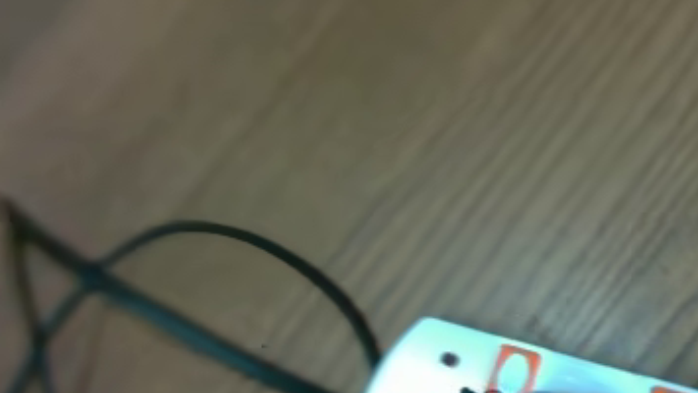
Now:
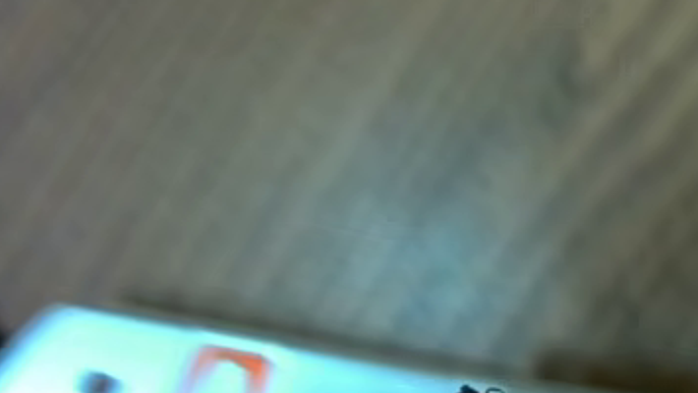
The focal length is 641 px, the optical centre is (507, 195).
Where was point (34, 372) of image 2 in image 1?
[415, 349]
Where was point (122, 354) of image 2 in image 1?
[461, 344]
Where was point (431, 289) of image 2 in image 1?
[628, 330]
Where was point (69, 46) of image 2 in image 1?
[423, 173]
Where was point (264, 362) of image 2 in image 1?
[537, 356]
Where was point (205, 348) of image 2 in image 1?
[505, 346]
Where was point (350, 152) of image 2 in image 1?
[583, 245]
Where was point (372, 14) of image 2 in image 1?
[600, 165]
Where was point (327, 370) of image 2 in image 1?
[574, 363]
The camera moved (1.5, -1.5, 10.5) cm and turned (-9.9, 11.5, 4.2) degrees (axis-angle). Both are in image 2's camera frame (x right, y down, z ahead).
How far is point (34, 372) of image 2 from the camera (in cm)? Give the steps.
Match in image 1: (415, 349)
Lens distortion: too large to triangulate
Depth ≈ 12.5 cm
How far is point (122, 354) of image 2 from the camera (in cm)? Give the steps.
Match in image 1: (461, 344)
Lens distortion: small
Corrected for the turn = (461, 344) rotated by (9.9, -11.5, -4.2) degrees = (338, 241)
Disparity in x = 338 − 122 = 216 px
Pixels from centre = 338 − 507 = -169 px
Depth = (focal length × move right − pixels from centre × move ahead) / disparity = (641 × 1.5 − (-169) × 10.5) / 216 = (961.5 − (-1774.5)) / 216 = 2736 / 216 = 12.7 cm
